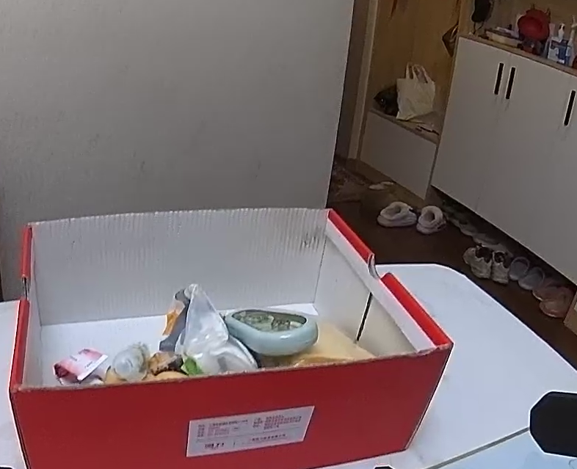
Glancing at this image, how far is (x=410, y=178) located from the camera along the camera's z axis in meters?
2.989

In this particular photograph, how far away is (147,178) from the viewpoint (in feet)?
4.108

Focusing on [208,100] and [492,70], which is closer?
[208,100]

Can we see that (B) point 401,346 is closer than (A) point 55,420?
No

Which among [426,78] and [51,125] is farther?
[426,78]

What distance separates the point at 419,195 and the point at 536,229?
2.567 feet

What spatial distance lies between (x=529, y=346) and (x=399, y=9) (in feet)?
9.357

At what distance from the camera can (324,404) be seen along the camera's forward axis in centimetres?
34.7

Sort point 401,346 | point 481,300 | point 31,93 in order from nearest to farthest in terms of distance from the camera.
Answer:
point 401,346, point 481,300, point 31,93

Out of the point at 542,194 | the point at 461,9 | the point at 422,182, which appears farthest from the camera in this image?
the point at 422,182

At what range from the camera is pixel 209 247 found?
508 millimetres

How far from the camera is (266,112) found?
1.327m

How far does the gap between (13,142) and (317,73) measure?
29.02 inches

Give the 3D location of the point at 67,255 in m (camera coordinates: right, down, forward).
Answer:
(-0.195, 0.014, 0.460)

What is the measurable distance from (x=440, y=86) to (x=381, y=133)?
1.546ft

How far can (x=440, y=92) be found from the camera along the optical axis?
2881 millimetres

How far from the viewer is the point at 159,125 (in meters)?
1.208

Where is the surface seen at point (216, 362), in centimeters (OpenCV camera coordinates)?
(-5.2, 9.3, 38.9)

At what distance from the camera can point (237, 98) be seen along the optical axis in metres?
1.273

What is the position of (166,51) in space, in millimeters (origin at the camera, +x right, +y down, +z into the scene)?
(-250, -408, 1137)

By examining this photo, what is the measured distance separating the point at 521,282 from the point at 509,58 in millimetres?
1013

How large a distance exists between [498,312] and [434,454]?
0.899 ft

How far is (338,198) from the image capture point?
2.984 metres
